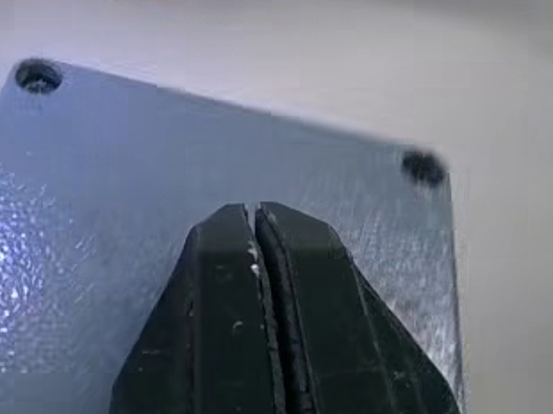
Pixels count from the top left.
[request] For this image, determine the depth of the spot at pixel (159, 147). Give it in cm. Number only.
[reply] 11.4
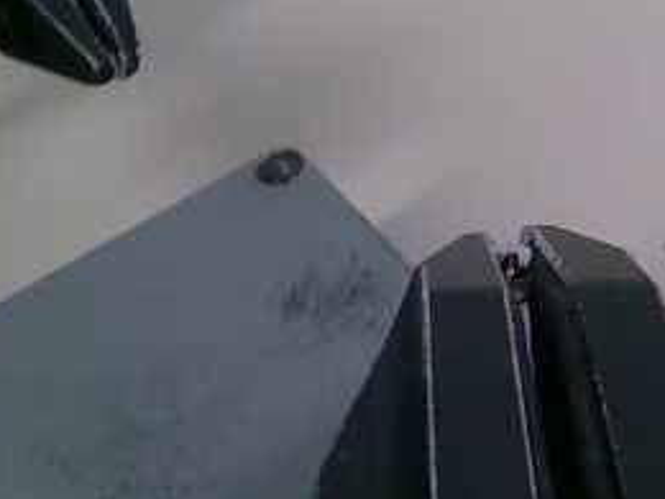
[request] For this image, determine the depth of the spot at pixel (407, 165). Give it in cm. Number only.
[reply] 22.9
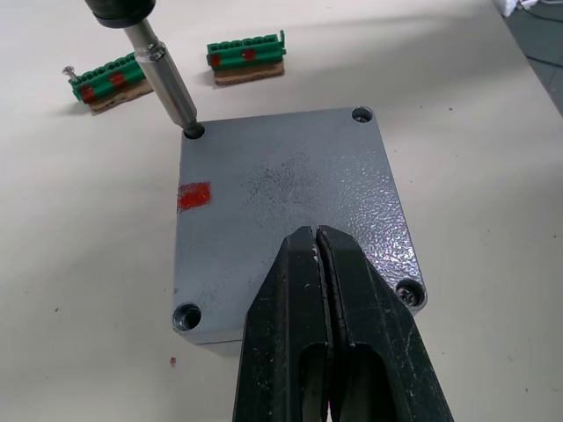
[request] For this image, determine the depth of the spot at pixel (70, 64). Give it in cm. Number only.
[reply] 22.4
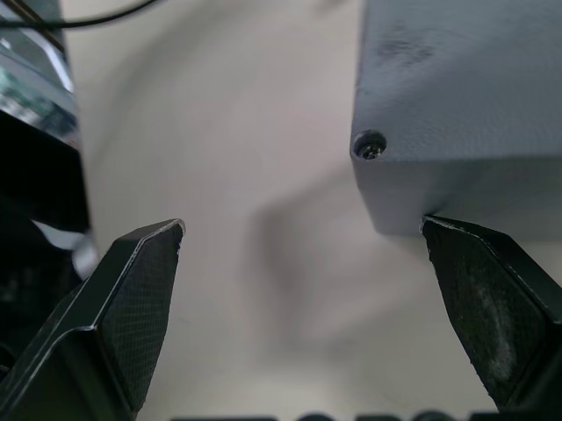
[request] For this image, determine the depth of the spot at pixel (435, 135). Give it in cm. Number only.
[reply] 7.3
